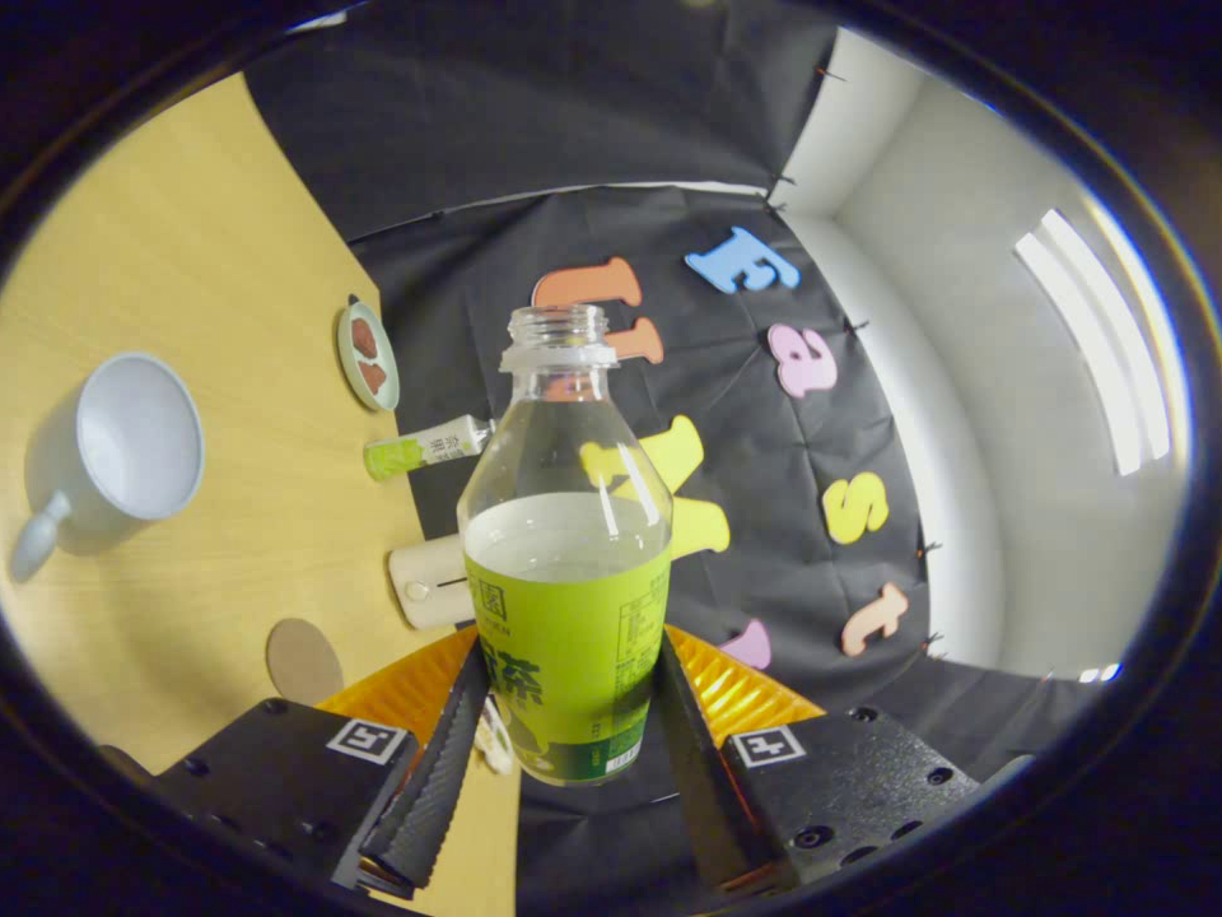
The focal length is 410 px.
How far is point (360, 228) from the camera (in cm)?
78.1
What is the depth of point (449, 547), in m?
0.506
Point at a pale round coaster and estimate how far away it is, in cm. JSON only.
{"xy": [304, 666], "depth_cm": 27.3}
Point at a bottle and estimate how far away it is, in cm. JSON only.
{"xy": [564, 501], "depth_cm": 9.7}
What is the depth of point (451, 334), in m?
0.837
